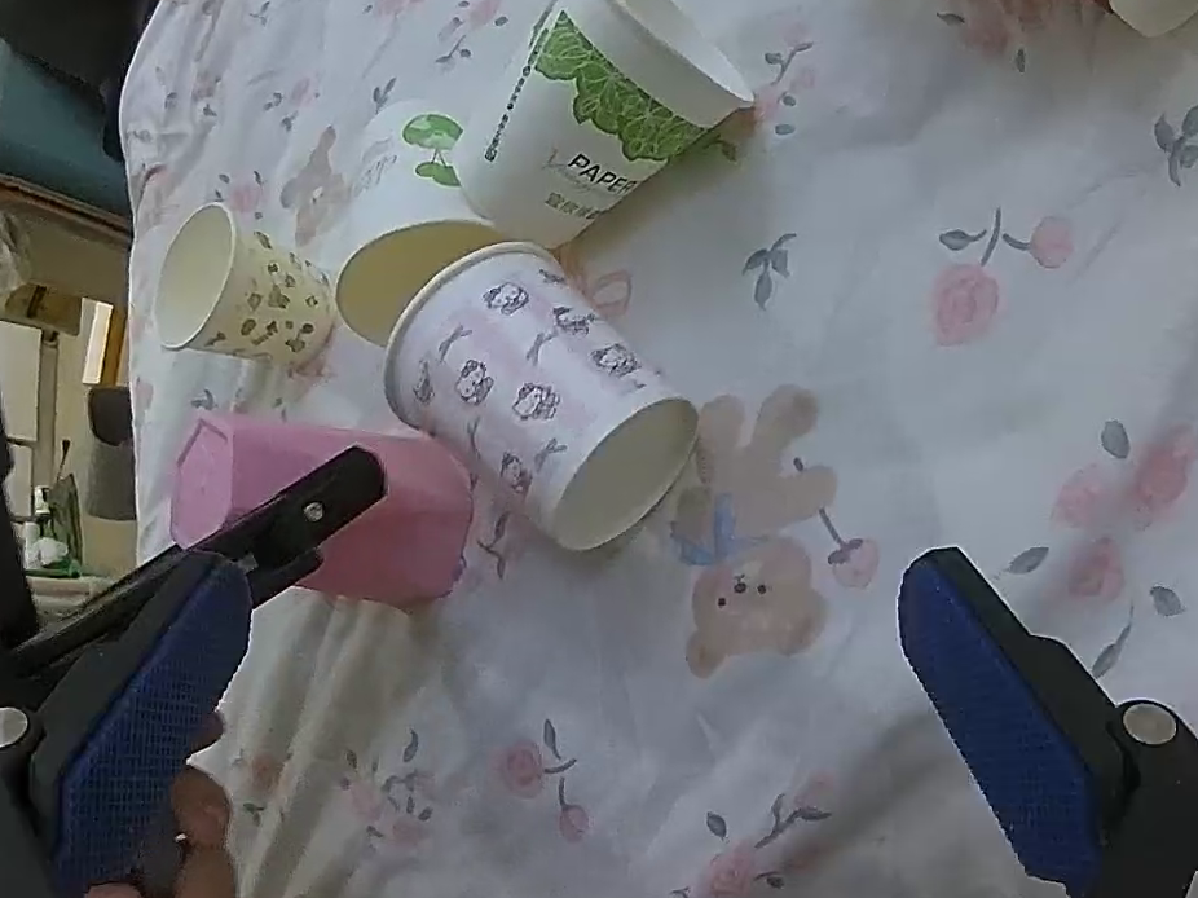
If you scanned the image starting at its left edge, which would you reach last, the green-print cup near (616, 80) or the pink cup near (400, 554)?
The green-print cup
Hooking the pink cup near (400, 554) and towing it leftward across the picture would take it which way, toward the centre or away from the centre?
Away from the centre
